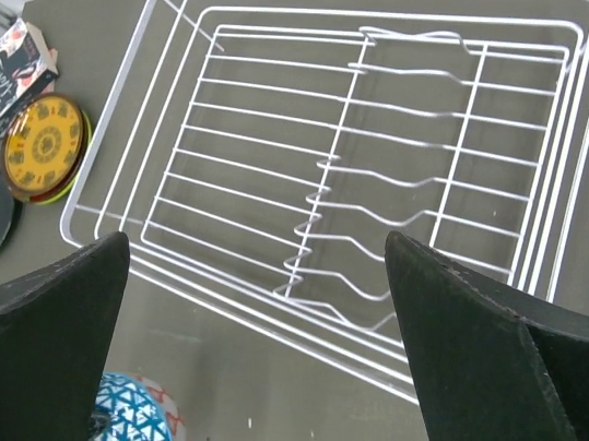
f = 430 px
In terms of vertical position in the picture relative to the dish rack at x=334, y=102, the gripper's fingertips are further down.
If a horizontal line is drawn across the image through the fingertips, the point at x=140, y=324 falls below it.
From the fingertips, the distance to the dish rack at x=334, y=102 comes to 33.1 centimeters.
